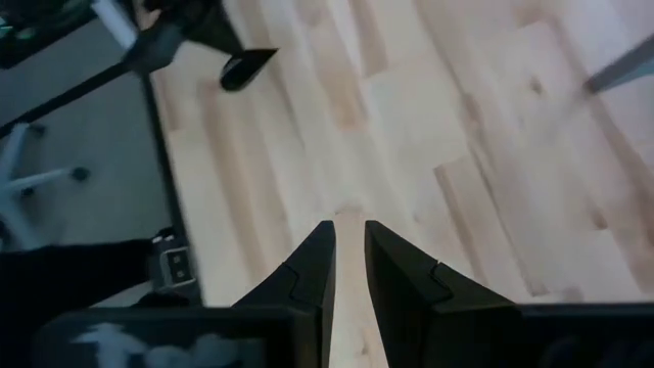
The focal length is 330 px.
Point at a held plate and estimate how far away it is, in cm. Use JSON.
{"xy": [246, 67], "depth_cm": 38.8}
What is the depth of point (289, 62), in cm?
42.6
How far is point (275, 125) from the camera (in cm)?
42.2
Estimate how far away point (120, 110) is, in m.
1.469
